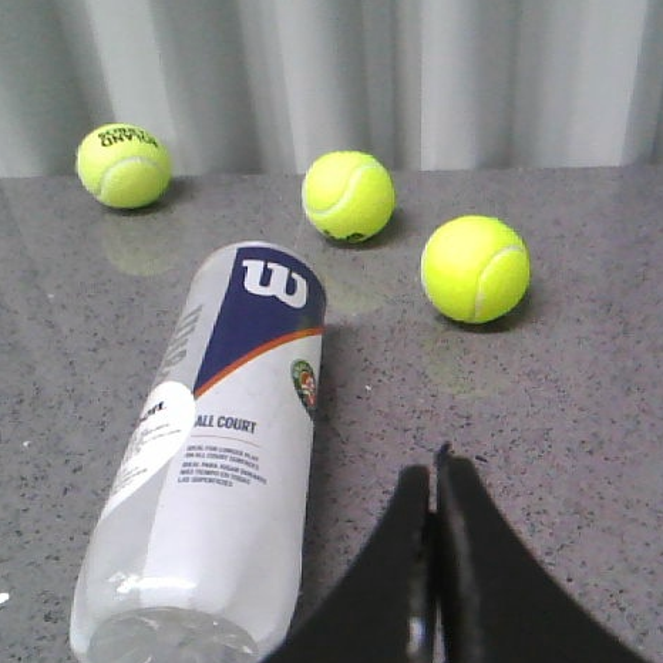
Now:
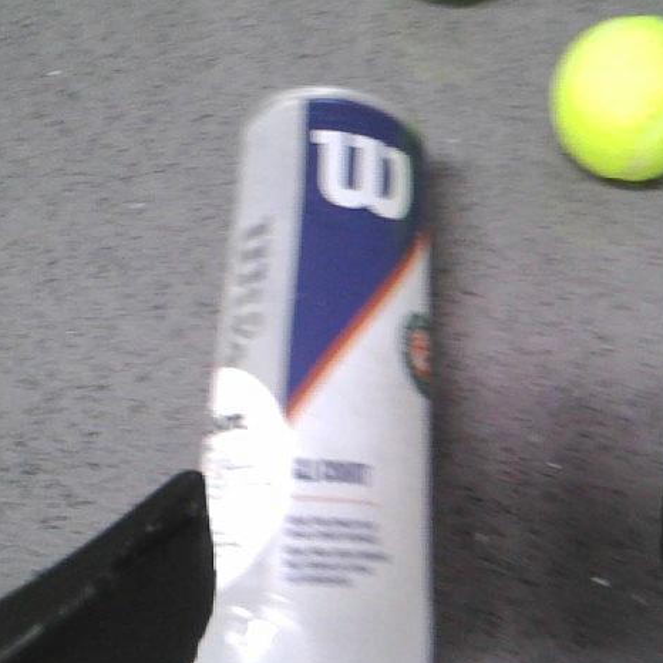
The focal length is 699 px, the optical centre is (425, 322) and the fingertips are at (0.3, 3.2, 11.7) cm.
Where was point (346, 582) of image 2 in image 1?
[228, 484]
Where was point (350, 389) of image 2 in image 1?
[247, 381]
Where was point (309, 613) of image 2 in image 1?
[196, 500]
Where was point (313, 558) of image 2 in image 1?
[205, 468]
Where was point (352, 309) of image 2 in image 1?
[255, 343]
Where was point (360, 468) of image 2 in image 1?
[248, 423]
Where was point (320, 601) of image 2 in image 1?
[206, 491]
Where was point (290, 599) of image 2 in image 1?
[182, 491]
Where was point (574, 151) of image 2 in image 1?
[433, 298]
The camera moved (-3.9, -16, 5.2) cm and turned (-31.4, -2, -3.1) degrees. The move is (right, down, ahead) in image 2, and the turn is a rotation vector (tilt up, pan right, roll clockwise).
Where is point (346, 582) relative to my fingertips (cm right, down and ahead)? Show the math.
Match in image 1: (228, 484)
Lens distortion: small
With the camera's turn undone = (228, 484) rotated by (31.4, 2, 3.1) degrees = (251, 80)
Parallax in y = 80 - 582 = -502 px
Pixels from centre = 80 - 322 = -242 px
Depth = (focal length * move down - pixels from centre * move ahead) / parallax = (699 * (-16) - (-242) * 5.2) / (-502) = (-11184 - (-1258.4)) / (-502) = -9925.6 / (-502) = 19.8 cm
Right of the camera = (x - centre x) * depth / focal length = (346 - 425) * 19.8 / 699 = -2.2 cm
Down from the camera = (y - centre y) * depth / focal length = (582 - 322) * 19.8 / 699 = 7.4 cm
Offset = (right, down, depth) - fingertips = (-2.2, 7.4, 19.8) - (0.3, 3.2, 11.7) = (-2.5, 4.2, 8.1) cm
Between the fingers? no
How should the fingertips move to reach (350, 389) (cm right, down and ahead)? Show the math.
Match in image 1: (247, 381)
Lens distortion: small
With the camera's turn undone = (247, 381) rotated by (31.4, 2, 3.1) degrees = (262, -37)
Parallax in y = -37 - 389 = -426 px
Pixels from centre = -37 - 322 = -359 px
Depth = (focal length * move down - pixels from centre * move ahead) / parallax = (699 * (-16) - (-359) * 5.2) / (-426) = (-11184 - (-1866.8)) / (-426) = -9317.2 / (-426) = 21.9 cm
Right of the camera = (x - centre x) * depth / focal length = (350 - 425) * 21.9 / 699 = -2.3 cm
Down from the camera = (y - centre y) * depth / focal length = (389 - 322) * 21.9 / 699 = 2.1 cm
Offset = (right, down, depth) - fingertips = (-2.3, 2.1, 21.9) - (0.3, 3.2, 11.7) = (-2.6, -1.1, 10.2) cm
Between the fingers? no
